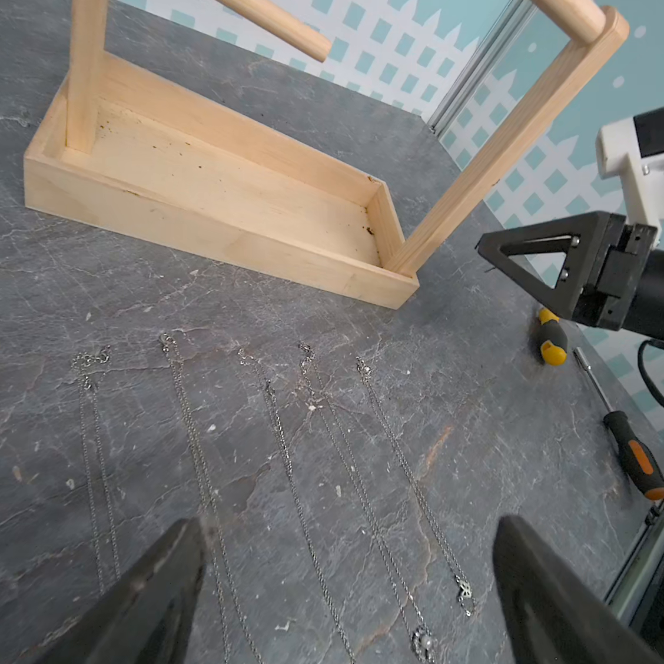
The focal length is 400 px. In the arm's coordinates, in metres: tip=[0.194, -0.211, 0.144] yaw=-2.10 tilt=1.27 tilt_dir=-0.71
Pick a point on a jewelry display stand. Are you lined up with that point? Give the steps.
Jewelry display stand: pixel (149, 163)
Spot straight below the gripper: (196, 628)
Error right in the picture ≈ -0.113 m
Error up in the picture ≈ 0.286 m
Picture right, in the arm's axes = (cos(yaw), sin(yaw)) = (cos(-2.10), sin(-2.10)) = (-0.505, -0.863)
Picture up, in the arm's axes = (-sin(yaw), cos(yaw)) = (0.863, -0.505)
Move = error right × picture right + error up × picture up = -0.113 × (-0.505, -0.863) + 0.286 × (0.863, -0.505) = (0.304, -0.047) m
Target = tip + move = (0.194, -0.211) + (0.304, -0.047) = (0.498, -0.258) m
Length of the move = √(0.304² + (-0.047)²) = 0.308 m
Lined up (within 0.02 m)? 0.308 ≥ 0.02, so no
